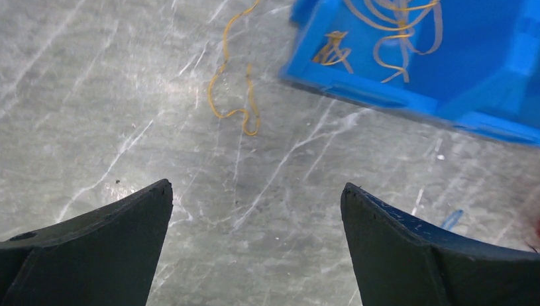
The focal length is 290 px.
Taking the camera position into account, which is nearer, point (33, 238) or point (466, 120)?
point (33, 238)

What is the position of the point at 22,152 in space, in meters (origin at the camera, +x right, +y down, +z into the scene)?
(-0.222, -0.001, 0.252)

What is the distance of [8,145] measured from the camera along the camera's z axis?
24.9 cm

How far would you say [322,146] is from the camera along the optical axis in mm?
301

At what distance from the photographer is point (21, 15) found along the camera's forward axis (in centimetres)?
23.7

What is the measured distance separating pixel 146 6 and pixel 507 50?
0.289 metres

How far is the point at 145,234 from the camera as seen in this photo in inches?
4.52

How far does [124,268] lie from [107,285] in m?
0.010

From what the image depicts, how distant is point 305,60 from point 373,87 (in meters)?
0.069

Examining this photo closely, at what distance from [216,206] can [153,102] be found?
0.118 meters

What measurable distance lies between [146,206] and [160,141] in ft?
0.550

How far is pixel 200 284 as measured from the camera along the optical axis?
30.0cm

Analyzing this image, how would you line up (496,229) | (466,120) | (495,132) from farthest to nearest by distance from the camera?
(496,229) → (495,132) → (466,120)

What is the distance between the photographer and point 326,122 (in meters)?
0.298

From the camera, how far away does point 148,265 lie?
0.118 metres

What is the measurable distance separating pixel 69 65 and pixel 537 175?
536 mm

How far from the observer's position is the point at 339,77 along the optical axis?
0.775 ft

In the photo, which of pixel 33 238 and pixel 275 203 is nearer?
pixel 33 238

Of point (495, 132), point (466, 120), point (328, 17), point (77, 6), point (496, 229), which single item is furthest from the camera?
point (496, 229)

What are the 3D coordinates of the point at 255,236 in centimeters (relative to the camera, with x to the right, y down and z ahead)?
(-1.5, 8.8, 30.3)

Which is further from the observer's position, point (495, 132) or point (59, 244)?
point (495, 132)

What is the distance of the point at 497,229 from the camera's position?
35.9 centimetres

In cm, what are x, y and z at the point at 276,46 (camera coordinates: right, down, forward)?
(0.6, -10.4, 27.8)
